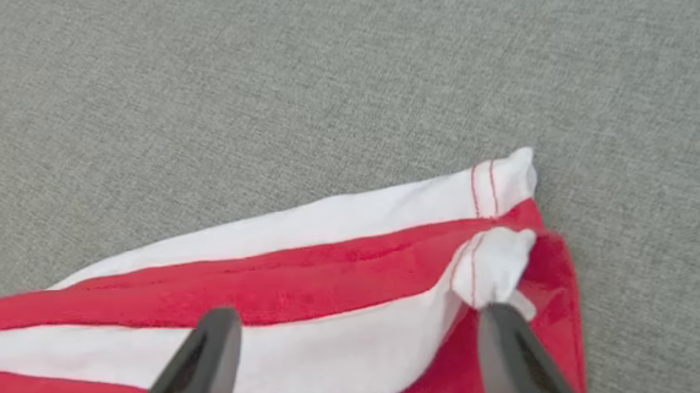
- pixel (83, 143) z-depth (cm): 28.1
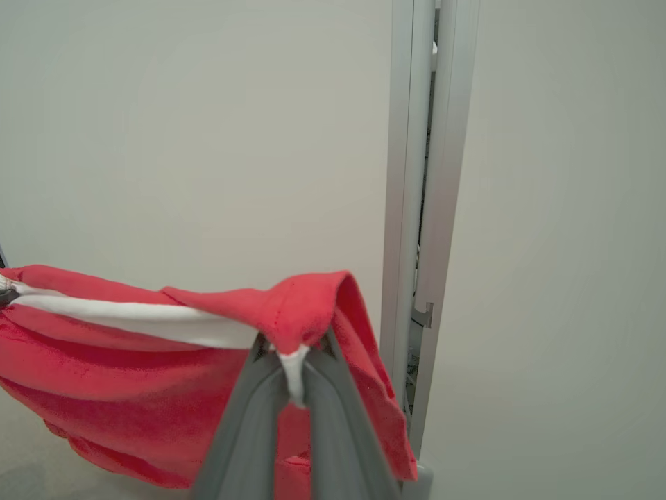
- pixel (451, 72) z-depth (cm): 34.8
